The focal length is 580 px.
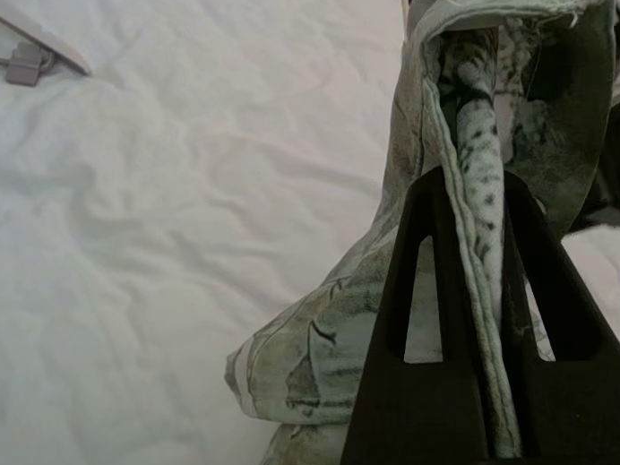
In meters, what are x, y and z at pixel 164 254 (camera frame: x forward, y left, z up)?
(0.529, 0.120, -0.018)

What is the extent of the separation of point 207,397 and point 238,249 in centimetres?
14.3

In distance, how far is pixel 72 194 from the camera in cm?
56.4

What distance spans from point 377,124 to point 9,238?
38.0cm

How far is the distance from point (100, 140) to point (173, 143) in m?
0.067

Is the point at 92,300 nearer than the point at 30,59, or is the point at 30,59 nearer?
the point at 92,300

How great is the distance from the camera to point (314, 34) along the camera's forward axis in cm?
79.3

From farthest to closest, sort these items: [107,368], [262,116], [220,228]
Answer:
[262,116] → [220,228] → [107,368]

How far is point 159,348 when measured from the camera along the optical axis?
468 millimetres

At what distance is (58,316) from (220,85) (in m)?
0.328

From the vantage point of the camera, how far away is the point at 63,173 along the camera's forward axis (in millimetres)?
582

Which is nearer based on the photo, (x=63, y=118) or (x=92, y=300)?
(x=92, y=300)

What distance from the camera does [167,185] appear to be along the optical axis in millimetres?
584

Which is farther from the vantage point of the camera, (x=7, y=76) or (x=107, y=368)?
(x=7, y=76)

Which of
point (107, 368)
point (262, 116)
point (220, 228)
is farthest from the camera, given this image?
point (262, 116)

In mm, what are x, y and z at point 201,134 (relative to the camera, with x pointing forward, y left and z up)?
(636, 110, 102)

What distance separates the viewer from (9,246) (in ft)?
1.702

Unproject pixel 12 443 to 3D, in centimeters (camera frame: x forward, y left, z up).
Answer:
(41.3, 18.5, -13.4)

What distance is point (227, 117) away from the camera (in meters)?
0.657

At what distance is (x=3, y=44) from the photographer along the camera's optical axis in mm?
707

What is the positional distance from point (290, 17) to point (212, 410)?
57.0 centimetres

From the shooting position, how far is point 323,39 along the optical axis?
78.5 centimetres

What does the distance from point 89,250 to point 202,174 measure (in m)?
0.128
